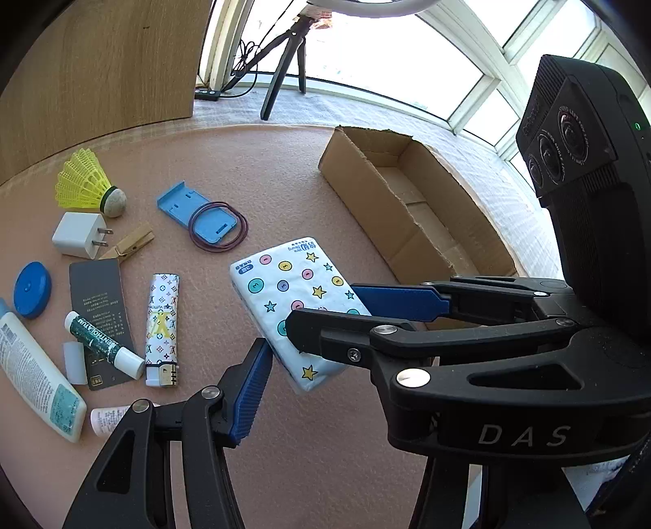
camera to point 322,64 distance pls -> 42.4 cm
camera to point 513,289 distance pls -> 9.7 cm
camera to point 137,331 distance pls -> 13.7 cm
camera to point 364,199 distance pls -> 24.6 cm
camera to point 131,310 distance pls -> 14.1 cm
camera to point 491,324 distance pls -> 10.2 cm
